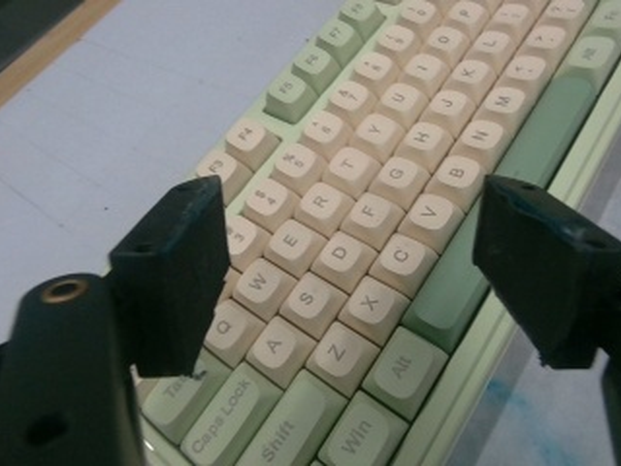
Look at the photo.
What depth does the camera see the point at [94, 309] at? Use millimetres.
71 millimetres
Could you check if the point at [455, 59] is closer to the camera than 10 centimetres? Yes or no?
no
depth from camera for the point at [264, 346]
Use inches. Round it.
5 inches
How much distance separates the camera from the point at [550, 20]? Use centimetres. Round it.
17 centimetres
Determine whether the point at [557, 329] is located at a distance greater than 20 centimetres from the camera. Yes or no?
no
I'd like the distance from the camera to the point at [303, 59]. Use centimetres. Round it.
19 centimetres
